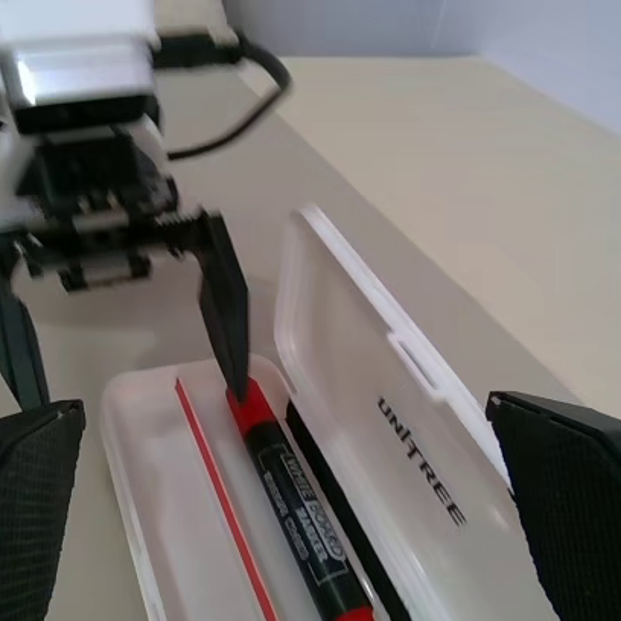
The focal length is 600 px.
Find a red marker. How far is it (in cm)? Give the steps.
Pixel: (337, 592)
Endpoints: (279, 521), (319, 501)
Size in pixels = √((319 - 279)² + (521 - 501)²) = 45 px
True size ≈ 1.8 cm
Depth = focal length × true size / size in pixels = 600 × 1.8 / 45 = 24.0 cm
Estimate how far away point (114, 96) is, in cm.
16.9
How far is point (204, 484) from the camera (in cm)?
26.4
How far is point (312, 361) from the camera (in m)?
0.295
